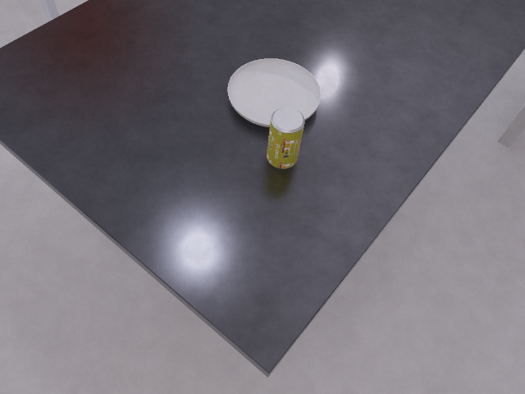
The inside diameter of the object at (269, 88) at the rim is 0.212 m.
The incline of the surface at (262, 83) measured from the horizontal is 0 deg.
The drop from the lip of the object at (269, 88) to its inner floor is 0.024 m.
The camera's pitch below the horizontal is 57 deg.
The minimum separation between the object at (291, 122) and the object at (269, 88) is 0.034 m.
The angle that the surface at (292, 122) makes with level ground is 0 deg.
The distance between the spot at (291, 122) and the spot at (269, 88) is 0.248 m.
